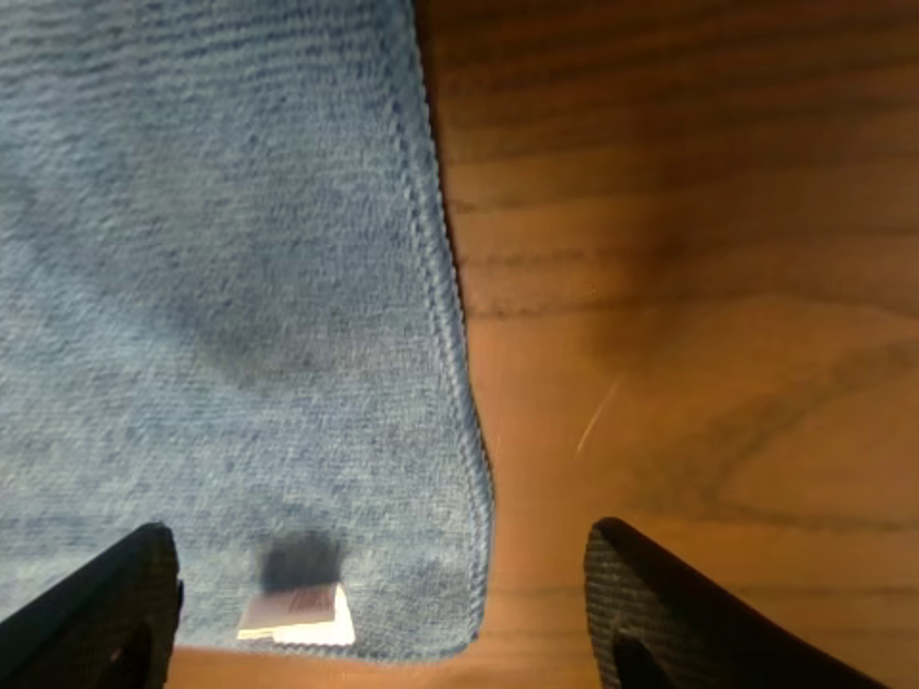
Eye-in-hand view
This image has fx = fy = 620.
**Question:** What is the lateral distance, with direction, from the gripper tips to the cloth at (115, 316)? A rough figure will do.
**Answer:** Left by 4 cm.

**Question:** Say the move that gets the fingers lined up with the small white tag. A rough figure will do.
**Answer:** Left by 2 cm and down by 5 cm.

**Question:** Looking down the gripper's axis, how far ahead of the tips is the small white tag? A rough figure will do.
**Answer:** 3 cm.

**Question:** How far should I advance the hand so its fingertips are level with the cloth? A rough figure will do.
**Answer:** 3 cm.

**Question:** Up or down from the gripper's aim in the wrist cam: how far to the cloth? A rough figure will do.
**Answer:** Up by 3 cm.

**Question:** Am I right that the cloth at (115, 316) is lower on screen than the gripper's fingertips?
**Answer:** No.

